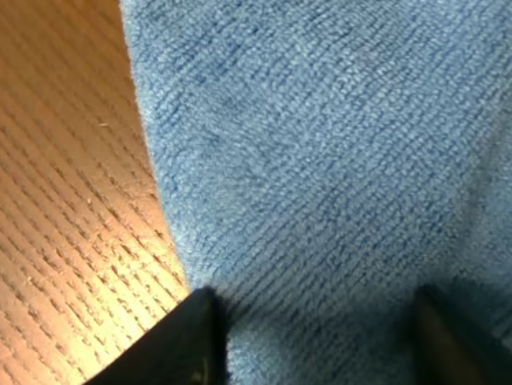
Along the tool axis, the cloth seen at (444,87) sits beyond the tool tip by 1.9 cm.
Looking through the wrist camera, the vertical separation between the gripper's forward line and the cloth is 4.6 cm up.
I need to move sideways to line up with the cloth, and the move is 2.8 cm right.
